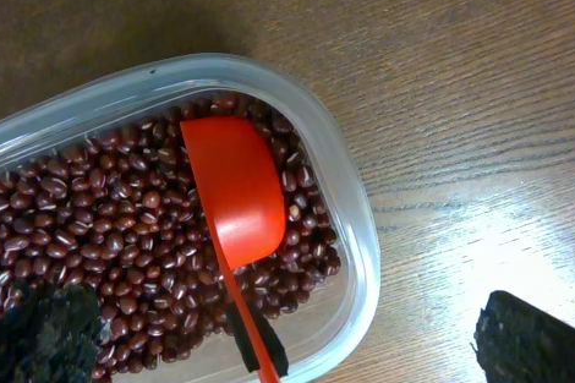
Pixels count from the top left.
Q1. How far ahead of the fingertips, along the approach axis, is the red plastic scoop at pixel (x=240, y=192), in cm? Reply in plain English.
A1. Measured along the approach axis, the fingertips are short of the red plastic scoop at pixel (x=240, y=192) by 5.1 centimeters.

Q2. Check whether the end effector's approach axis comes within 3 centimeters of the red plastic scoop at pixel (x=240, y=192).
A2. yes

